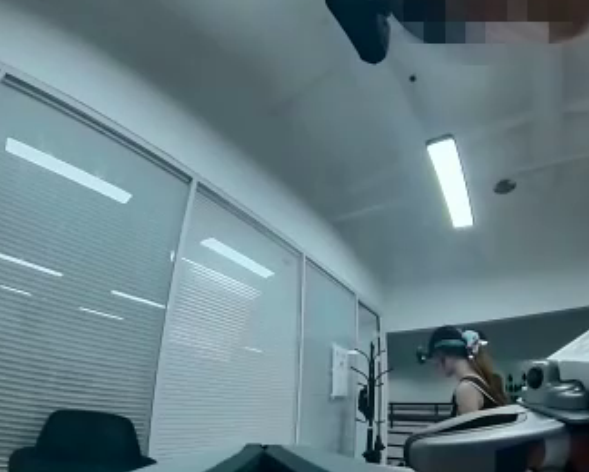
Prompt: what is distance of the surface at (408, 265) to the camera
Answer in metres.
Response: About 3.59 meters.

Prompt: Quick sanity check: the surface at (311, 405) more than 4 meters out from the camera?
Response: No.

Prompt: Say whether the surface at (326, 227) sits closer to the lens than the surface at (153, 95) does.
Response: No.

Prompt: What is the Euclidean distance between the surface at (326, 227) and the surface at (311, 405)? Answer in metres.
Response: About 1.59 meters.

